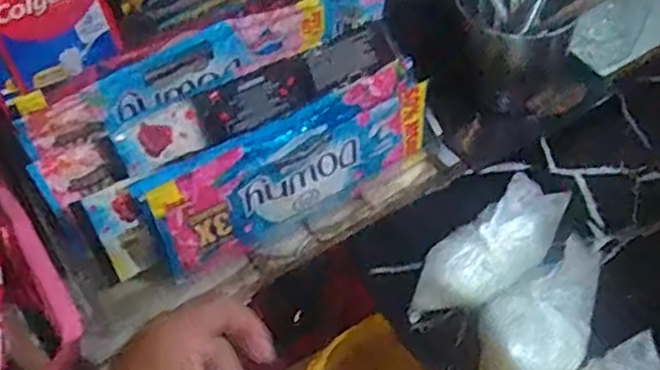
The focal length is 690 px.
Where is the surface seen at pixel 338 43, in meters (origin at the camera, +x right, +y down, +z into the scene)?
(0.007, -0.111, 0.541)

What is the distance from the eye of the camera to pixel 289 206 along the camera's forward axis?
1.745 ft

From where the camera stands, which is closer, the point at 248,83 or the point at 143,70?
the point at 143,70

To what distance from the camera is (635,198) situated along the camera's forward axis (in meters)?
0.651

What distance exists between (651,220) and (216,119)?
40.7 centimetres

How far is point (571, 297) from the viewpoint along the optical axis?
0.533m

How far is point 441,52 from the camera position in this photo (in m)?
0.598

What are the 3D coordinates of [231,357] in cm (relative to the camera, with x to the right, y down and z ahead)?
(-5.4, 9.4, 37.6)

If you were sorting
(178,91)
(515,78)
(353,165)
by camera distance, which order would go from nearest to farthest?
(178,91) < (353,165) < (515,78)

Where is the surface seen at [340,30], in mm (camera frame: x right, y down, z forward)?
(8, -121, 537)

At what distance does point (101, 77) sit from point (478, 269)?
0.322 m

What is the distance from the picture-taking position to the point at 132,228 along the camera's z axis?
0.497 meters

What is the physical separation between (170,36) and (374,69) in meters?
0.164

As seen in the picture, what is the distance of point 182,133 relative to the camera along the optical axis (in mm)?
512

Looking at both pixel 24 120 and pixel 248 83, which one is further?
pixel 248 83

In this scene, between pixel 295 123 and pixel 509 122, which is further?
pixel 509 122

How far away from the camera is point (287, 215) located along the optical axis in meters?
0.538

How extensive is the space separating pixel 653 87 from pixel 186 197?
0.532 metres

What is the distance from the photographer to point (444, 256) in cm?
56.7

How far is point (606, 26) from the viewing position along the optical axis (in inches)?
25.48

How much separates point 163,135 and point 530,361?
1.060ft

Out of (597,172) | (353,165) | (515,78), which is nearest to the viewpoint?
(353,165)

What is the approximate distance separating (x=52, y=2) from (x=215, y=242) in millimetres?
203
